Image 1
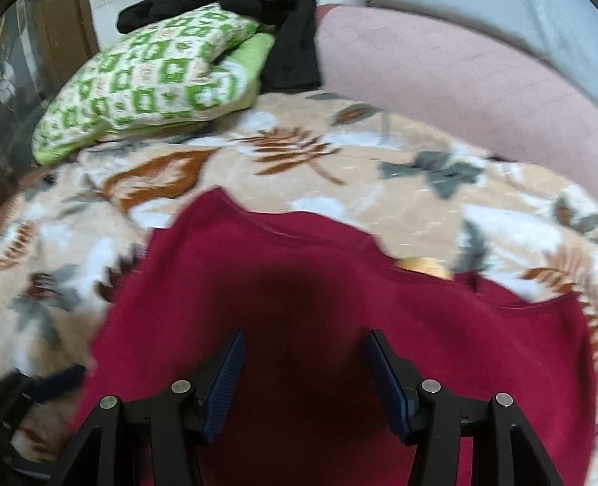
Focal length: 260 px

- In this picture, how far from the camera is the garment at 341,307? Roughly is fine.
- ~121 mm
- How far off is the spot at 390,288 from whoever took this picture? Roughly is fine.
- ~135 mm
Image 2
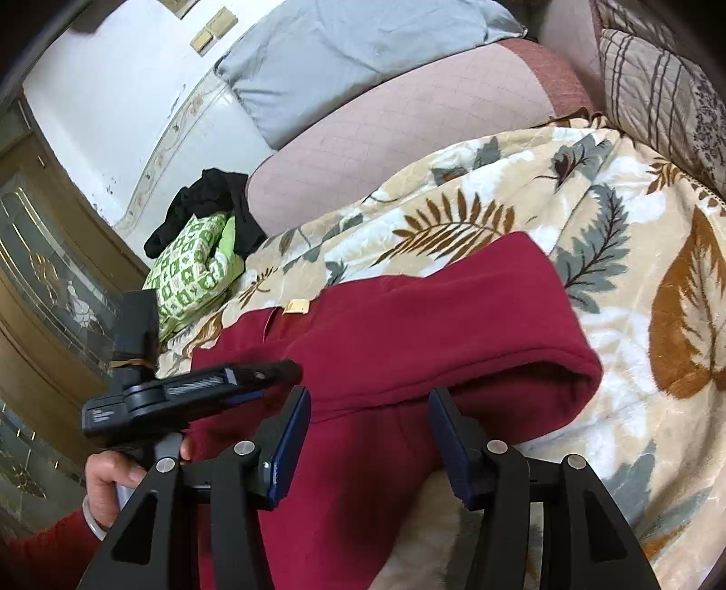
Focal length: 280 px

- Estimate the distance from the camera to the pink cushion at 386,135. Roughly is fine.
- ~385 mm
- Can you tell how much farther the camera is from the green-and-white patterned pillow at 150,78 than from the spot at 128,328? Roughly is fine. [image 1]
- ~128 mm
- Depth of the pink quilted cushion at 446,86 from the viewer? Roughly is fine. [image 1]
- ~256 mm
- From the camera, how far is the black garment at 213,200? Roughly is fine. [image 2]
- ~577 mm
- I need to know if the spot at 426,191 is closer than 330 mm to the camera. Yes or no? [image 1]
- Yes
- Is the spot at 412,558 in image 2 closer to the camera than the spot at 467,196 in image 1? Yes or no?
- Yes
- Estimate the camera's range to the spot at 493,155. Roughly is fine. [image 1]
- ~260 mm
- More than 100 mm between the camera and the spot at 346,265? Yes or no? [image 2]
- Yes
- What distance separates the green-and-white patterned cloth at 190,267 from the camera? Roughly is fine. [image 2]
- ~513 mm
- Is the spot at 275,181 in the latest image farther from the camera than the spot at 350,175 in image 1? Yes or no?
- Yes
